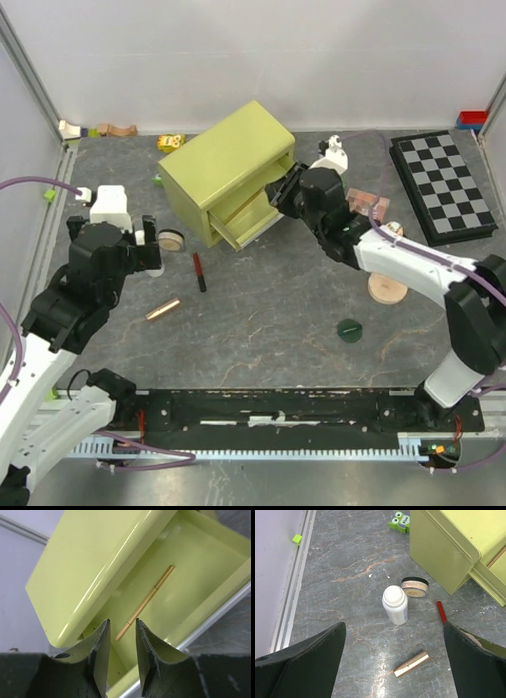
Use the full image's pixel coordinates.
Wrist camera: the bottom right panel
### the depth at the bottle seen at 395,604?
260 mm.

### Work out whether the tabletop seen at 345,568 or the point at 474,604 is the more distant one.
The tabletop seen at 345,568.

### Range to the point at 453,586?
352 mm.

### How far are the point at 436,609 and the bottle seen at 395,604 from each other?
169 mm.

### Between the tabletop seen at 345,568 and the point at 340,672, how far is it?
256 mm.

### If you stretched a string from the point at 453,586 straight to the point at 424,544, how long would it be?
109 mm.

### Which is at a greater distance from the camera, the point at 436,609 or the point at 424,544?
The point at 436,609.

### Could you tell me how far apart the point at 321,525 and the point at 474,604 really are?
476 mm.

